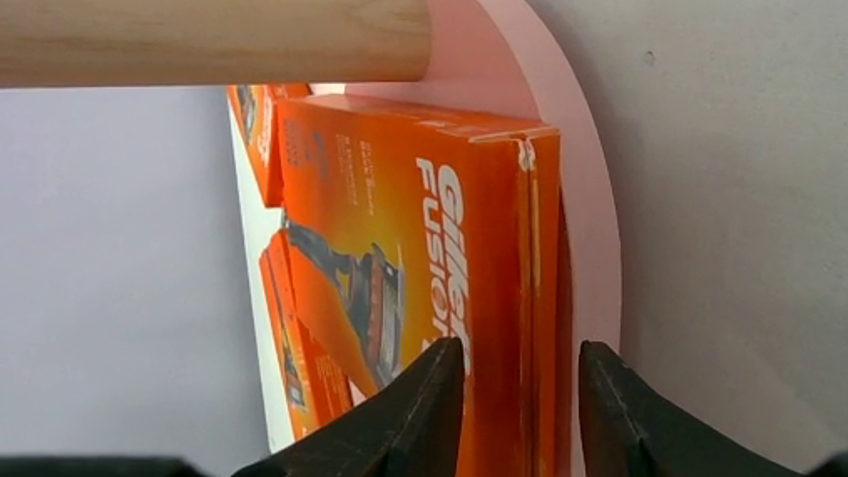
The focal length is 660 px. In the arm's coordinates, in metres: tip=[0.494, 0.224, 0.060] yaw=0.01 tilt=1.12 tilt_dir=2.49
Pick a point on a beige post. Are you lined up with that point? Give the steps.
Beige post: pixel (69, 25)
Spot straight below the gripper: (554, 331)
Error right in the image: about -0.076 m
Error up in the image: about 0.069 m
Image right, in the arm's axes = (cos(yaw), sin(yaw)) = (cos(0.01), sin(0.01)) = (1.000, 0.010)
Image up, in the arm's axes = (-sin(yaw), cos(yaw)) = (-0.010, 1.000)
Move = error right * image right + error up * image up = -0.076 * (1.000, 0.010) + 0.069 * (-0.010, 1.000) = (-0.077, 0.068) m
Goal = tip + move = (0.494, 0.224) + (-0.077, 0.068) = (0.417, 0.292) m
Length of the move = sqrt((-0.077)^2 + 0.068^2) = 0.103 m
Lined up (within 0.02 m)? 0.103 >= 0.02, so no
